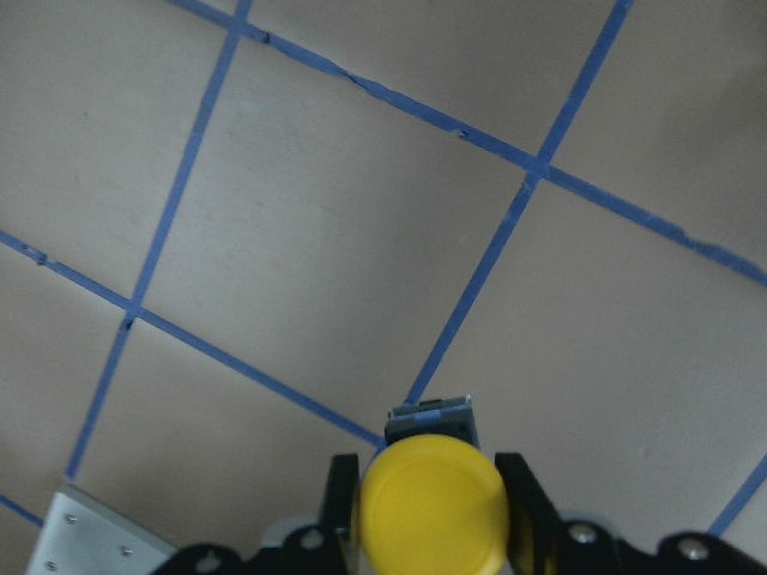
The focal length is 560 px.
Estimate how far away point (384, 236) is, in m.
0.410
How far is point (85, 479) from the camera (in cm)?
51.3
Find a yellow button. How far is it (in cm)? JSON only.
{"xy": [433, 509], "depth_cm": 13.9}
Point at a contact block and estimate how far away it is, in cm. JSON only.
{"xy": [428, 419], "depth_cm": 19.0}
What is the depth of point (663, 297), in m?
0.379
